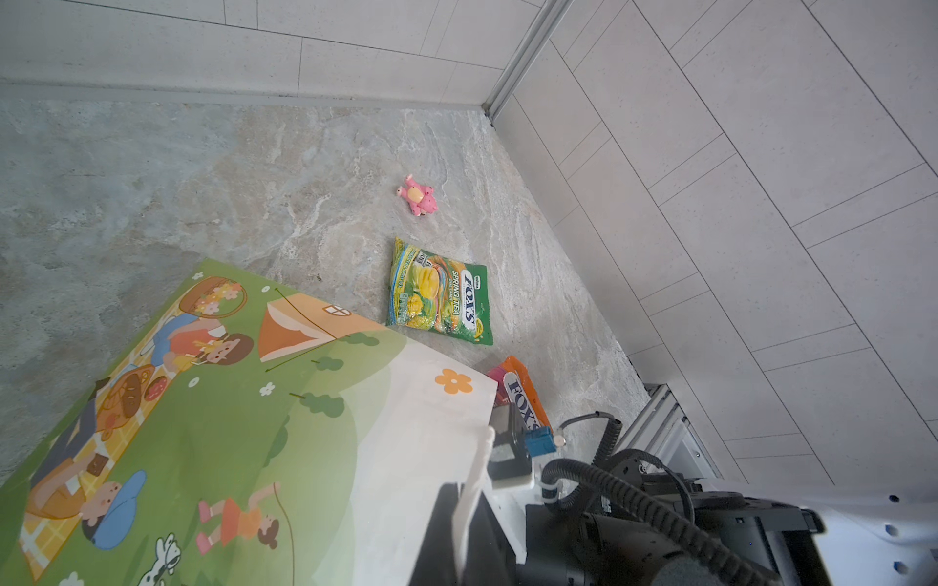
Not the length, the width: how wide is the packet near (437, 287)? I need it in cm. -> I'd say 11.4 cm.
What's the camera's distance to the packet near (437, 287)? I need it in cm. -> Roughly 49.1 cm.
